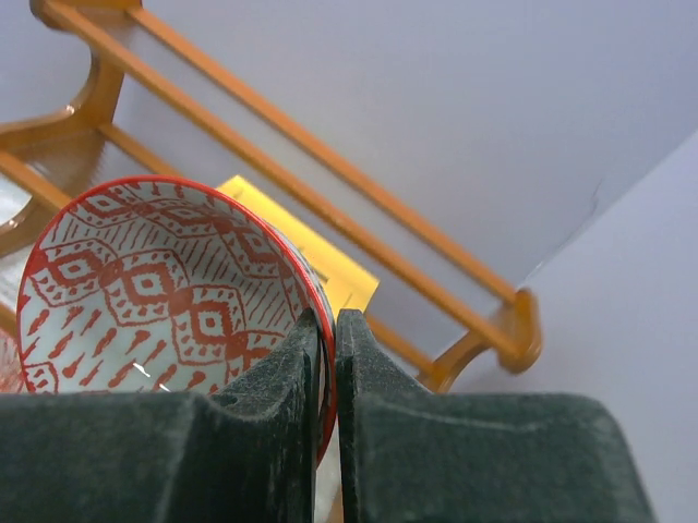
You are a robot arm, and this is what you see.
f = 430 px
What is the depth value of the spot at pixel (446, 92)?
442 mm
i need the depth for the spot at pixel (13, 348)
373 mm
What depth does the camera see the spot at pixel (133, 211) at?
148 mm
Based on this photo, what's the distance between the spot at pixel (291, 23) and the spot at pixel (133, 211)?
356 mm
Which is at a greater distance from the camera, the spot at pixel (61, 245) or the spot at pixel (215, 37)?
the spot at pixel (215, 37)
